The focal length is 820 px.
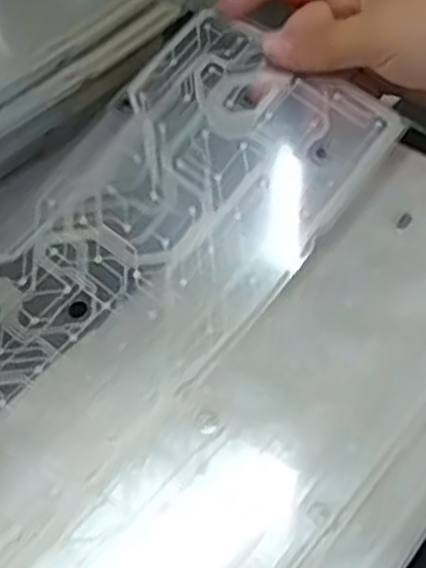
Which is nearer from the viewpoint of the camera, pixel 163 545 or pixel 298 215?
pixel 163 545

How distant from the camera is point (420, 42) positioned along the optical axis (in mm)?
351

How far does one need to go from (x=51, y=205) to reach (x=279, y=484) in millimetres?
163

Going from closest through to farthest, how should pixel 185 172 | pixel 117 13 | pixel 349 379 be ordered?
pixel 349 379, pixel 185 172, pixel 117 13

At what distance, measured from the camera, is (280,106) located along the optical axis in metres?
0.378

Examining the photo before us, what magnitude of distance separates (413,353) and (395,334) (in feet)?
0.035

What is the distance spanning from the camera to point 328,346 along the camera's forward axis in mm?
346

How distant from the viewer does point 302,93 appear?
0.382m

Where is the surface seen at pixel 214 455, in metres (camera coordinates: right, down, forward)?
(0.001, 0.063, 0.324)

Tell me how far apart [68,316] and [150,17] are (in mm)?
176

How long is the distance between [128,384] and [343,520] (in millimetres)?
97

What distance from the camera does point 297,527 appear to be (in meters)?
0.310

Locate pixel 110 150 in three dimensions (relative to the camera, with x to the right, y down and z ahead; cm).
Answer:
(-4.9, -6.4, 39.0)

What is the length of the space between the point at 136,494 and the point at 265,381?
6.5cm

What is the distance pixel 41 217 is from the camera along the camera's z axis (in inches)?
15.14

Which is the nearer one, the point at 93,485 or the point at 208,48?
the point at 93,485

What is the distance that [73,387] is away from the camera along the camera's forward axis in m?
0.342

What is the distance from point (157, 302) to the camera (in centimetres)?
36.0

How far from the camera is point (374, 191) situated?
1.231ft

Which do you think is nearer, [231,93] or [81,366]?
[81,366]

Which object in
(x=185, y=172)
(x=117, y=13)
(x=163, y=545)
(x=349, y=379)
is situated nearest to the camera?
(x=163, y=545)

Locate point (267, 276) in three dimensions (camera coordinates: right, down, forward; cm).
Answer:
(2.3, -0.3, 35.4)

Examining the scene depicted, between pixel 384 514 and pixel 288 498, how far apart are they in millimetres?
35
